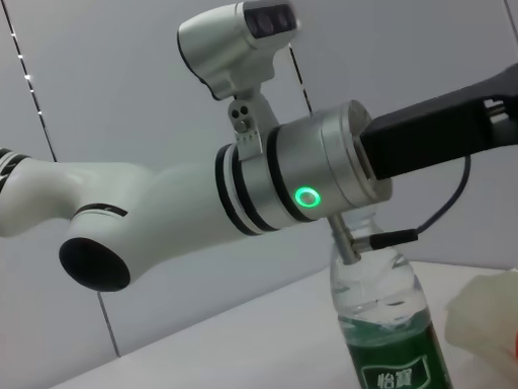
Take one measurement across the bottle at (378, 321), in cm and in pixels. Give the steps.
Actual size ≈ 5.7 cm
Opposite edges: (343, 333), (427, 307)
Size in the image = sqrt((427 - 343)^2 + (333 - 307)^2) = 88 px
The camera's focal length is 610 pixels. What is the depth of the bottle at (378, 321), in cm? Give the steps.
Distance = focal length * actual size / size in the image = 610 * 5.7 / 88 = 39.5 cm
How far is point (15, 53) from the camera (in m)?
0.870
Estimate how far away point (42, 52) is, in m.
0.879
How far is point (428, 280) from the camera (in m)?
0.757
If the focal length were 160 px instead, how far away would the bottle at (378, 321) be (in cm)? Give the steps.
Distance = focal length * actual size / size in the image = 160 * 5.7 / 88 = 10.4 cm
